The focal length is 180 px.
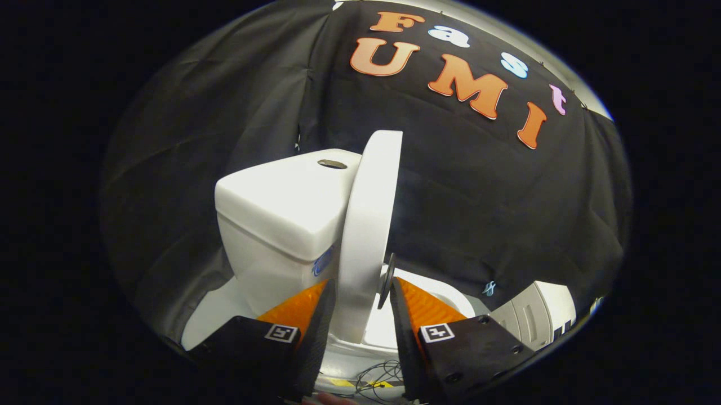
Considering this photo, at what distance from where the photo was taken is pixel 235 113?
1.963 ft

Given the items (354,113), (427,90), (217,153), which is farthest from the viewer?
(354,113)

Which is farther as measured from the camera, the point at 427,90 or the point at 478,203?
the point at 478,203

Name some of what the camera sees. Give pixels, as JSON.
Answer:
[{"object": "tank", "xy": [282, 208]}, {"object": "flush button", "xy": [332, 163]}, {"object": "white toilet lid", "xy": [372, 213]}, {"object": "small grey bumper", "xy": [387, 275]}]

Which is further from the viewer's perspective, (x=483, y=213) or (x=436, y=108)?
(x=483, y=213)

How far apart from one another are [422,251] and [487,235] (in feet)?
1.647

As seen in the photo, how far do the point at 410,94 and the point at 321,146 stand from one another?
678 millimetres

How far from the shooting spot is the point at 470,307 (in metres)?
0.470

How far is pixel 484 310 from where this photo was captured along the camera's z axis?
1.093 metres

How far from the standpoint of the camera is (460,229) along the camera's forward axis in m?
1.081

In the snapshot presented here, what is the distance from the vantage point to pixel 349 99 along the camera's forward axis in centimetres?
91.2

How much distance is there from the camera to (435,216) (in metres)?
1.093

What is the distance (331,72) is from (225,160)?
2.911 feet

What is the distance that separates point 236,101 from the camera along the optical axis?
0.555 metres

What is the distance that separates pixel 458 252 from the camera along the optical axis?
3.817 feet

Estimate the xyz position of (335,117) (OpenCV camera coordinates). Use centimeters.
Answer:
(-18.5, -63.0, 99.3)

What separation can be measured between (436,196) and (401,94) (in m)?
0.726

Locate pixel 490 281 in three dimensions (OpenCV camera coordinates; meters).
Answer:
(1.082, 0.759, 1.154)
